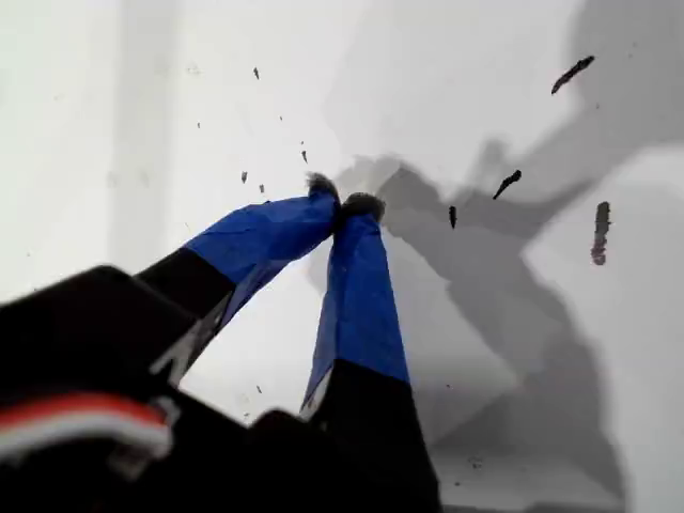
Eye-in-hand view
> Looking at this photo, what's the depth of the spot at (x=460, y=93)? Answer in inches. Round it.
Roughly 6 inches.
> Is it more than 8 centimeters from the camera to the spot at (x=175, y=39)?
Yes
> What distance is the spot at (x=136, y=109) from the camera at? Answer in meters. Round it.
I'd say 0.22 meters.
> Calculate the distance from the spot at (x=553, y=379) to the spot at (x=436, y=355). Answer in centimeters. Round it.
I'd say 4 centimeters.
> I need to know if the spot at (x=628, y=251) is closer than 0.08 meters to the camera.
No
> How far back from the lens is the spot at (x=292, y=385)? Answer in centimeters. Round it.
Maybe 21 centimeters.
